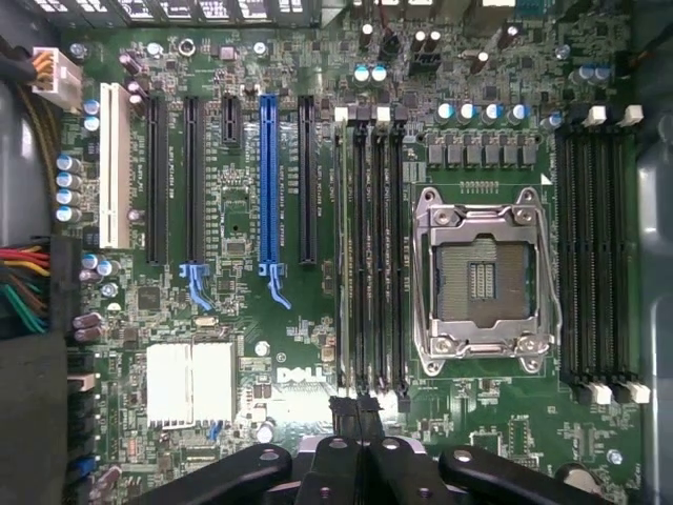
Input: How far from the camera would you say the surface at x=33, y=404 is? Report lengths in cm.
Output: Around 17.9 cm.
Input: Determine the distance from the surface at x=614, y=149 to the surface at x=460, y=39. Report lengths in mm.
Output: Around 107 mm, point to point.
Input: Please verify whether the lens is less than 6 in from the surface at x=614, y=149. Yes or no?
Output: no
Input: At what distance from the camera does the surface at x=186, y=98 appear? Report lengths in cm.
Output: Depth: 22.2 cm.
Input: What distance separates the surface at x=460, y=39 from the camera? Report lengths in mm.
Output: Looks like 234 mm.
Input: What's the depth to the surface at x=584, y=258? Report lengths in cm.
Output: 22.9 cm, roughly.
